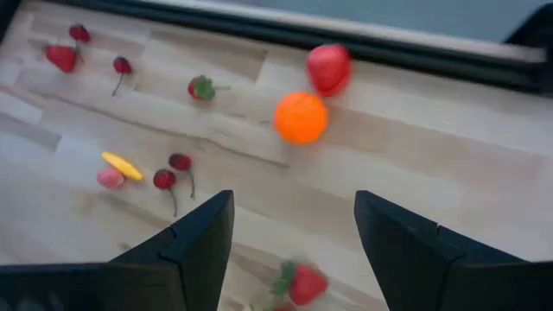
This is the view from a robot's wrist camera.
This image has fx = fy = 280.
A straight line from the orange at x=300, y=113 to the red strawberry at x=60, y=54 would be 35 centimetres long.
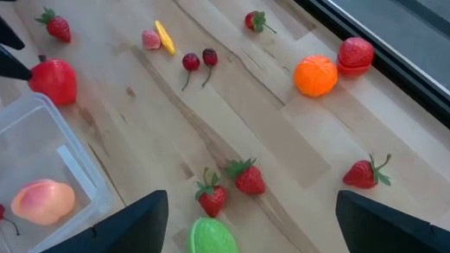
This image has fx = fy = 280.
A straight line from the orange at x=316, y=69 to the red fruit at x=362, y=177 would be 14 centimetres long.
